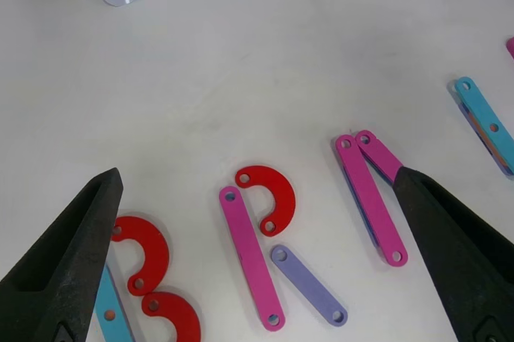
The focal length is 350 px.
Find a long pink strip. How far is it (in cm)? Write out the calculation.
Location: (356, 169)
Endpoints: (341, 136), (400, 266)
Size in pixels = sqrt((400 - 341)**2 + (266 - 136)**2) = 143 px
Actual size ~ 13.0 cm
Depth = focal length * actual size / size in pixels = 350 * 13.0 / 143 = 31.8 cm
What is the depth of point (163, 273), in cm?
30.3
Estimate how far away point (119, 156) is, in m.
0.33
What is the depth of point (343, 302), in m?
0.31
